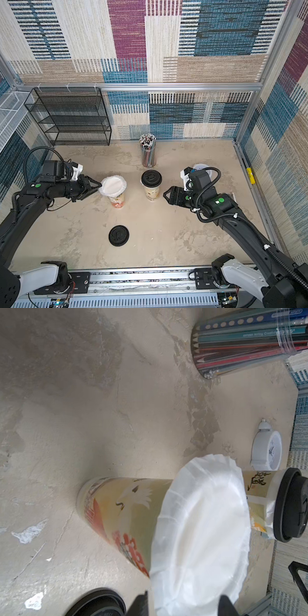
Prompt: The leak-proof paper at pixel (202, 546): left or right of the hand?
Response: Right

Prompt: How far must the jaws travel forward to reach the level of the leak-proof paper at pixel (202, 546)?
Response: Around 4 cm

